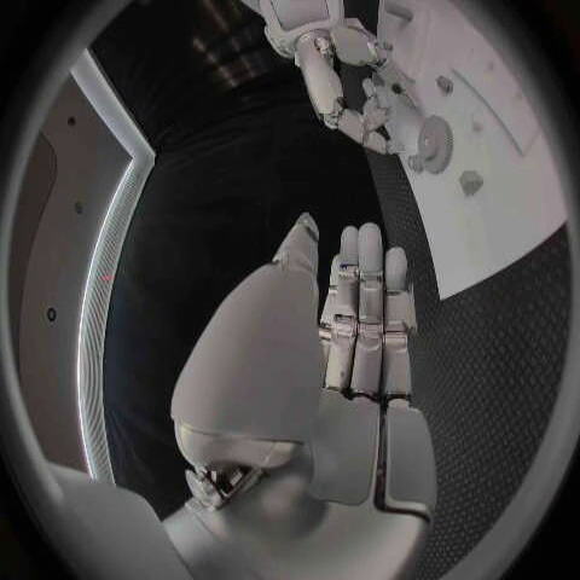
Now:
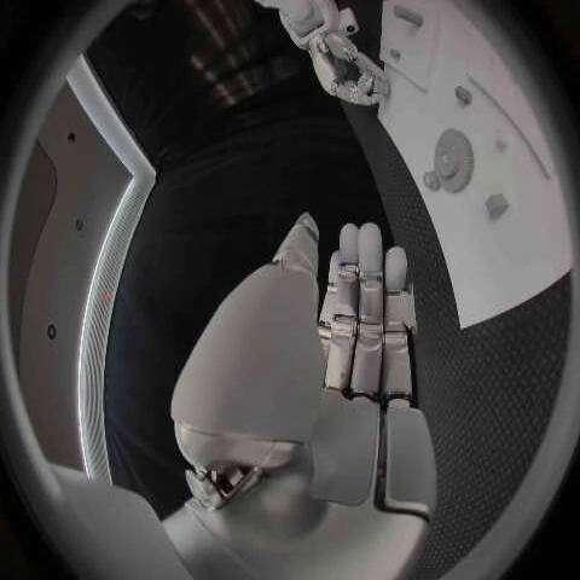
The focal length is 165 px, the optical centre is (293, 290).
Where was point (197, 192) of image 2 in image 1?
[196, 174]
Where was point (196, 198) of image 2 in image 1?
[195, 180]
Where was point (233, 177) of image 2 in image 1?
[233, 159]
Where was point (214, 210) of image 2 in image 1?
[213, 192]
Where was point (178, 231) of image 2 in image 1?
[177, 212]
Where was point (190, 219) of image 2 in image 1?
[189, 200]
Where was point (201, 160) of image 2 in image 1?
[200, 142]
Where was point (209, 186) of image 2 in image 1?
[208, 168]
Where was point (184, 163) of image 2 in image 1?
[183, 145]
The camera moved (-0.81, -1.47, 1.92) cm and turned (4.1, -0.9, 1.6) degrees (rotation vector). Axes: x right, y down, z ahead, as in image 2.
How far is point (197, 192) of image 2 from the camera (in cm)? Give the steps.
In image 1: (196, 174)
Lens distortion: too large to triangulate
Depth by eye ~ 94.2 cm
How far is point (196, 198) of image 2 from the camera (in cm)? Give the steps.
In image 1: (195, 180)
Lens distortion: too large to triangulate
Depth by eye ~ 92.3 cm
